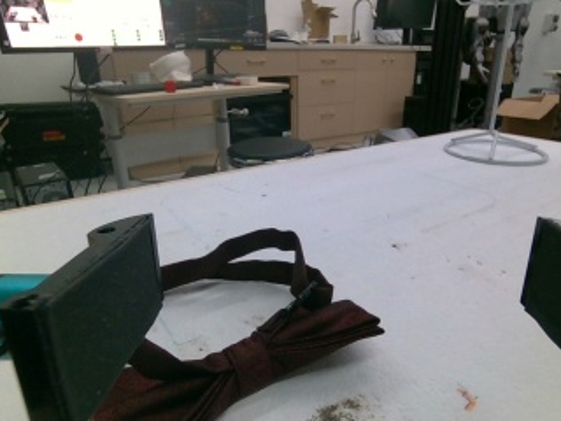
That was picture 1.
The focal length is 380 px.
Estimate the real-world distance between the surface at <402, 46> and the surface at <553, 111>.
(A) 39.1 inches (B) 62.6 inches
B
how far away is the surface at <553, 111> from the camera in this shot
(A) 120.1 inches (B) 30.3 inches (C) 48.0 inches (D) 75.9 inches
D
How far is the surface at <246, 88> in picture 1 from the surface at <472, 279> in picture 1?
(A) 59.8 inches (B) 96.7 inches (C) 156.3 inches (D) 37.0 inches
A
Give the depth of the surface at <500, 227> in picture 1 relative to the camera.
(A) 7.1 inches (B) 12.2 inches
B
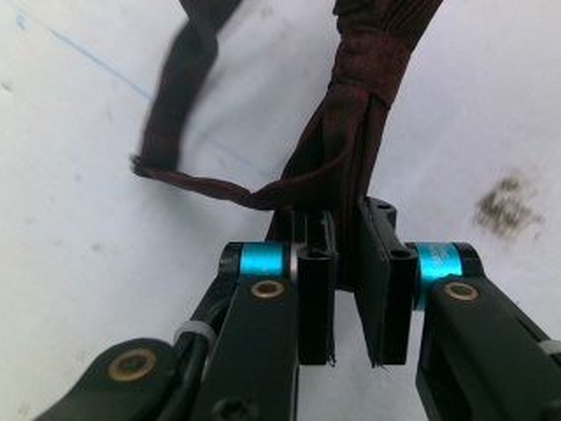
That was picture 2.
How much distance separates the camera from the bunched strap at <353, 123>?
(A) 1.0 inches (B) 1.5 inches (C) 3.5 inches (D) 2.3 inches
C
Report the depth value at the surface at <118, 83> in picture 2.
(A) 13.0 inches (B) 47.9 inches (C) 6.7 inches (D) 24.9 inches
C
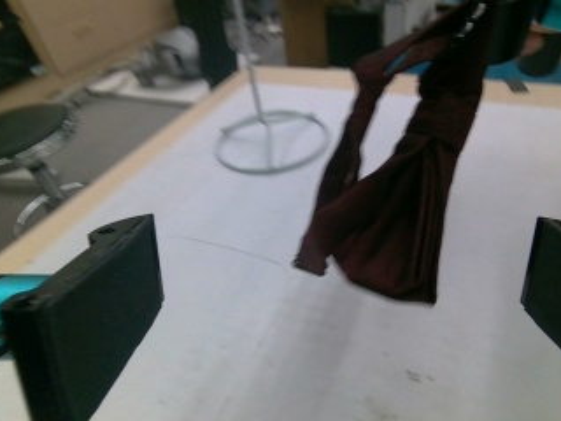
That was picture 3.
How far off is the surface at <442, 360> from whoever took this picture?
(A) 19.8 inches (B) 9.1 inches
B
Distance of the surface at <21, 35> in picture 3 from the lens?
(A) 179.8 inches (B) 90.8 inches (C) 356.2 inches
B
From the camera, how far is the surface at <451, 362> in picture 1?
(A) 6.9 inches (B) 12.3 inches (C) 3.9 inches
A
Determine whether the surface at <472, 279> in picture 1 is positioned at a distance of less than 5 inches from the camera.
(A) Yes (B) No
B
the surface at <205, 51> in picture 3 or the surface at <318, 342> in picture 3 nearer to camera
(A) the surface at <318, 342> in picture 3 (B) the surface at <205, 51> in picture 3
A
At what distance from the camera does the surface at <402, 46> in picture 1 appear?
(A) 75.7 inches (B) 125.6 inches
B
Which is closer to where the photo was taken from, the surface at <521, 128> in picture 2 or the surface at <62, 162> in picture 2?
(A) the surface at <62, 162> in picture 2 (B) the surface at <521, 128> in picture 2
B
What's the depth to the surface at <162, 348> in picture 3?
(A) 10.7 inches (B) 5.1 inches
A
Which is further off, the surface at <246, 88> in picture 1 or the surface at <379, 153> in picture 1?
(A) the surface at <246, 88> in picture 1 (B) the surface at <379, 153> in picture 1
A
